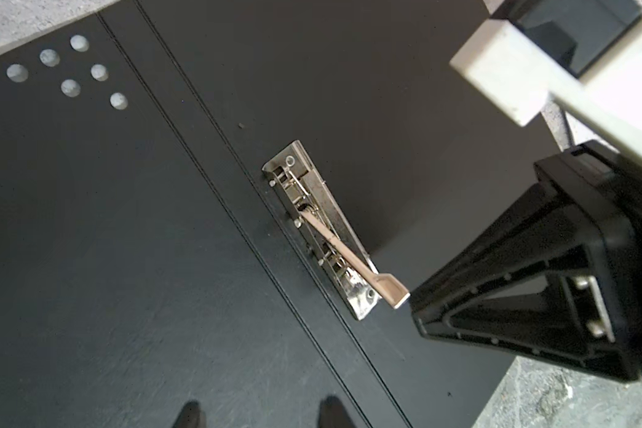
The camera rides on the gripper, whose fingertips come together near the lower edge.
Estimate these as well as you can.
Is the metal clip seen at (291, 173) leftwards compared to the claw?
no
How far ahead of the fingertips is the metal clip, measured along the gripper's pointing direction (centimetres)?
The metal clip is 14.4 cm ahead.
